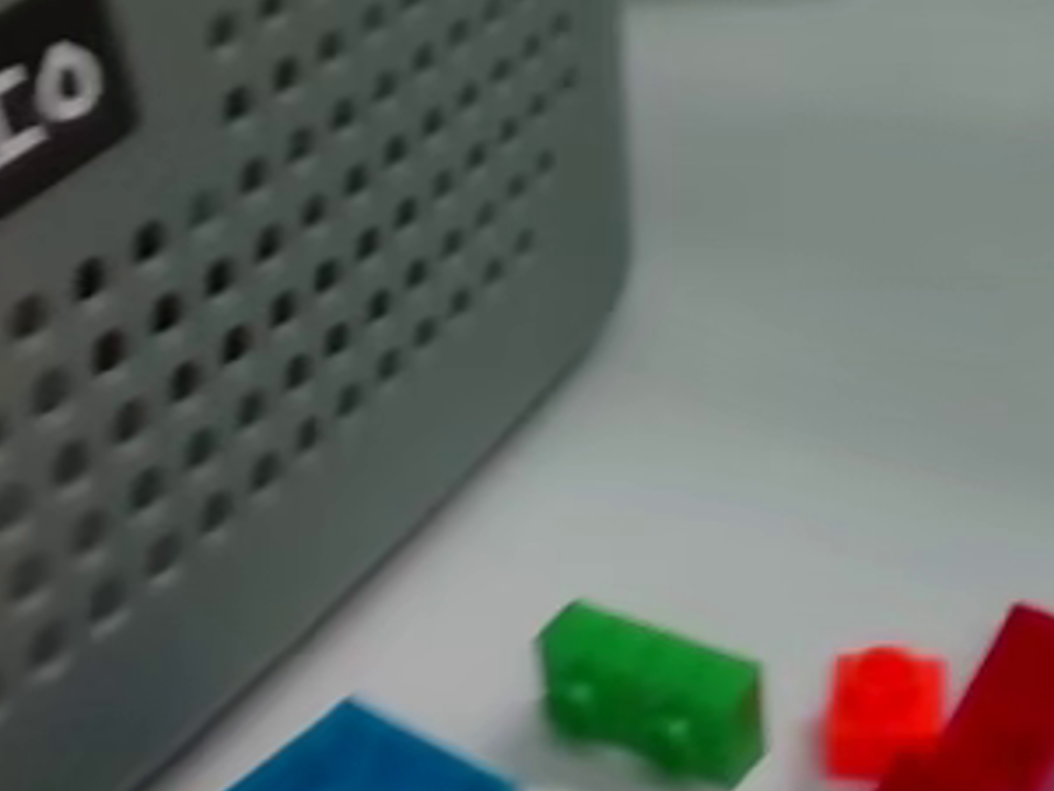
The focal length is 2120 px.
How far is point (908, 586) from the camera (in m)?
0.328
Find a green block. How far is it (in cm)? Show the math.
Location: (635, 684)
Opposite edges: (540, 657), (764, 737)
Apparent size = sqrt((764 - 540)^2 + (737 - 657)^2) = 238 px
True size ≈ 3.3 cm
Distance from the camera = focal length * true size / apparent size = 2120 * 3.3 / 238 = 29.4 cm
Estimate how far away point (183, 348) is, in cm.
27.4
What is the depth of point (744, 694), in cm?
28.7
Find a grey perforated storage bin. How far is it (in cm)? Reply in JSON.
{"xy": [138, 190], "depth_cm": 26.2}
